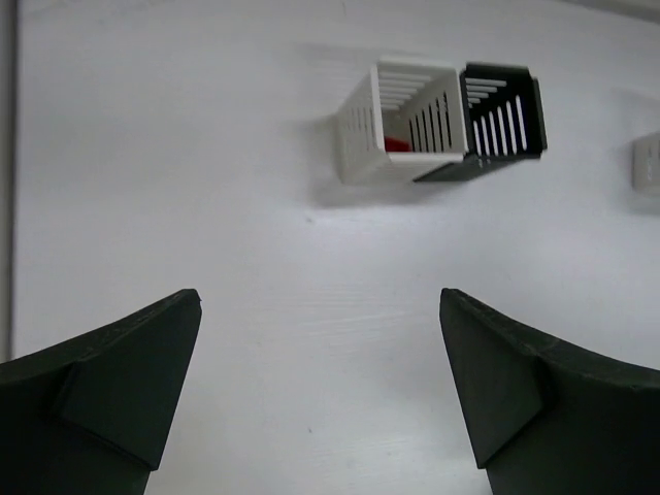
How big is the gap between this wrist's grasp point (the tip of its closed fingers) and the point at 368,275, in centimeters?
27.0

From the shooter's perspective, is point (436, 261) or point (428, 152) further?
point (436, 261)

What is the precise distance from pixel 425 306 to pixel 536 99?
0.23 m

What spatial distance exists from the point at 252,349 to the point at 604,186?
492mm

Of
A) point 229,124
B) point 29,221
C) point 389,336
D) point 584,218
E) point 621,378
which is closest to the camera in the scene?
point 621,378

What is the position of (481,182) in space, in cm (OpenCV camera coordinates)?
(17.2, -8.3, 46.7)

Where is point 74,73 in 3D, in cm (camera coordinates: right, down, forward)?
(-22.5, -15.6, 34.8)

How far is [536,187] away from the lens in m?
0.49

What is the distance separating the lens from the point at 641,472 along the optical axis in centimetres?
5.7

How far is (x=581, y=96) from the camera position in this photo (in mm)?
525

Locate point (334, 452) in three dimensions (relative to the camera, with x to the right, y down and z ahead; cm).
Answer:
(0.2, 19.4, 39.2)

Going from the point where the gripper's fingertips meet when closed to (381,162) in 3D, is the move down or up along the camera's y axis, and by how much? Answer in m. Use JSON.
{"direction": "up", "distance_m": 0.091}

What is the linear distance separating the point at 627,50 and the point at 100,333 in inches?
28.46

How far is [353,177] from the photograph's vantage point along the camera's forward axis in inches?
15.36

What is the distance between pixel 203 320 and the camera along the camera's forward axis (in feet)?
1.20

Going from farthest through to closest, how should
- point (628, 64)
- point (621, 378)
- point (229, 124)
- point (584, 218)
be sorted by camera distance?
point (628, 64), point (584, 218), point (229, 124), point (621, 378)

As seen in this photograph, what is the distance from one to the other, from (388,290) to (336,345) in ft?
0.26

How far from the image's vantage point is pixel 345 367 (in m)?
0.40

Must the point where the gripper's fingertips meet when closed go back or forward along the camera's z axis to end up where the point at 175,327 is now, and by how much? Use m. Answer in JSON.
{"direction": "back", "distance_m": 0.020}

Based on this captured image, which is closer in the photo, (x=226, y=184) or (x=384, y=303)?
(x=226, y=184)

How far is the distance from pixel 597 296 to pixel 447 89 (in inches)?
13.61

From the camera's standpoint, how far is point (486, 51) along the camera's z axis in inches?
19.06

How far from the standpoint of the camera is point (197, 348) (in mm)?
361

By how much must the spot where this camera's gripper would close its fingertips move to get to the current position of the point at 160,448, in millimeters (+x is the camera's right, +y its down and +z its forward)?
(-45, 41, -32)

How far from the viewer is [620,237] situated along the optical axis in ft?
1.73

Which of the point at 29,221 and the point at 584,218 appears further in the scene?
the point at 584,218

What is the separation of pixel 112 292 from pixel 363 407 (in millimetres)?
258
